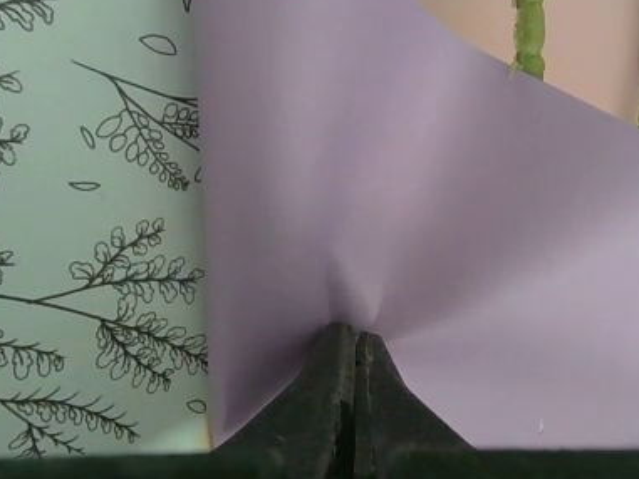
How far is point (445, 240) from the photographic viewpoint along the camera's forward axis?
0.163 m

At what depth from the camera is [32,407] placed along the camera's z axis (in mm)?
114

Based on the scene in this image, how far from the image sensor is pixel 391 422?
9.1cm

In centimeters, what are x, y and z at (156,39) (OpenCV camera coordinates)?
(-2.7, -3.4, 11.2)

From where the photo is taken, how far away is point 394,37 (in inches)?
5.54

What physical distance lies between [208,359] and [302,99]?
5.5cm

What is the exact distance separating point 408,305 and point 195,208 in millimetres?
62

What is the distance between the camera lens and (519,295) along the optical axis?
18.2cm

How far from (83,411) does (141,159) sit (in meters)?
0.047

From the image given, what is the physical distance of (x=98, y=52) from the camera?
0.353 ft

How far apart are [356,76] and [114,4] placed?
5.0 centimetres

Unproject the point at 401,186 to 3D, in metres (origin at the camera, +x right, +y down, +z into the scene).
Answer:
(0.019, -0.012, 0.152)

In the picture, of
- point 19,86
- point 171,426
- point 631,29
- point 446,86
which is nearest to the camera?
point 19,86

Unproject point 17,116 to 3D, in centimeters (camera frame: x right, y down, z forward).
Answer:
(-4.6, -1.9, 10.3)

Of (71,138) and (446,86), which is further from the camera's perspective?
(446,86)

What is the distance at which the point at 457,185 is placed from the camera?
161mm

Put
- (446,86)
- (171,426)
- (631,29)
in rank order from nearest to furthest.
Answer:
(171,426), (446,86), (631,29)

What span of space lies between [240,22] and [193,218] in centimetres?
3.7

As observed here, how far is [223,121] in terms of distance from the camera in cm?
12.3

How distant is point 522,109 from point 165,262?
3.91 inches

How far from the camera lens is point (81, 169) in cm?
11.0

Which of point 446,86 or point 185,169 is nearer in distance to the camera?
point 185,169
